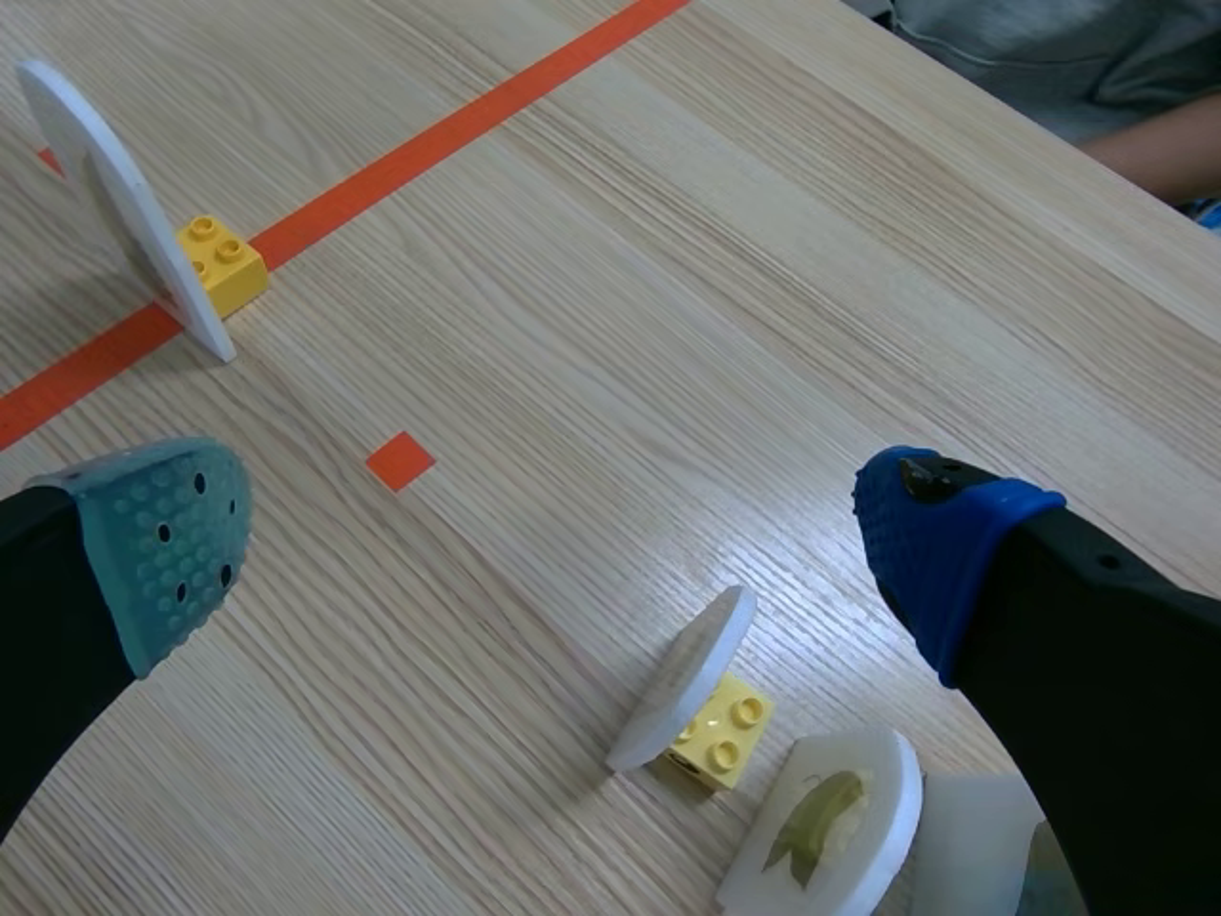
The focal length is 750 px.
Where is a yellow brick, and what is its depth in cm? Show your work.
Pixel: (231, 268)
Edges: (202, 216), (247, 300)
Apparent span = √((247 - 202)² + (300 - 216)²) = 95 px
Physical span ≈ 3.7 cm
Distance = focal length × physical span / apparent span = 750 × 3.7 / 95 = 29.2 cm
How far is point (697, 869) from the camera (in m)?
0.243
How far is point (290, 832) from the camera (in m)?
0.232
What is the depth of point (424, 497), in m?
0.285
